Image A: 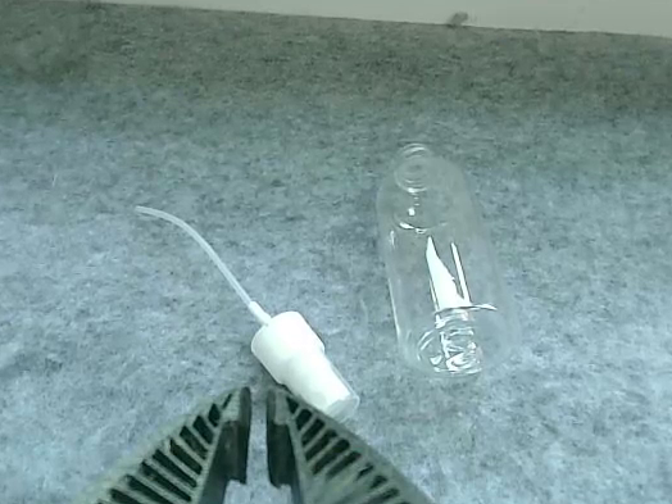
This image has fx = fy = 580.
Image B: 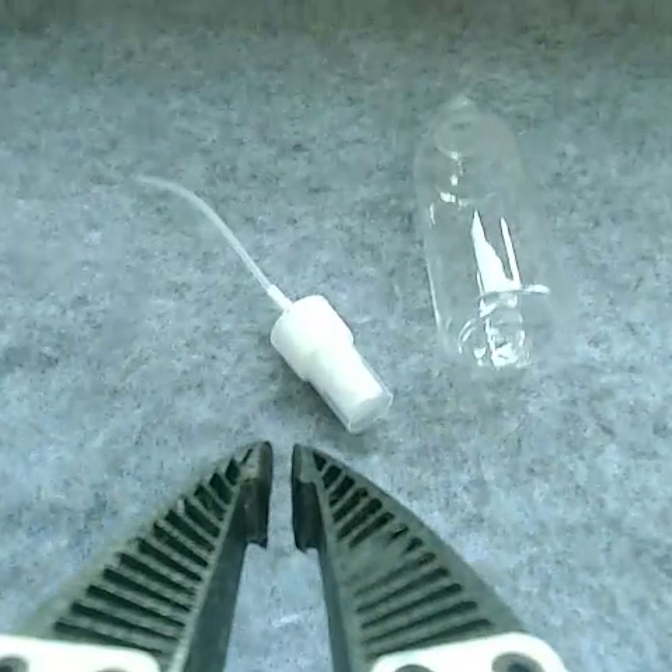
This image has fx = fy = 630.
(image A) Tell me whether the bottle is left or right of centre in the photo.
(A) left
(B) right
(B) right
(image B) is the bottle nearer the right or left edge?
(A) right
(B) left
(A) right
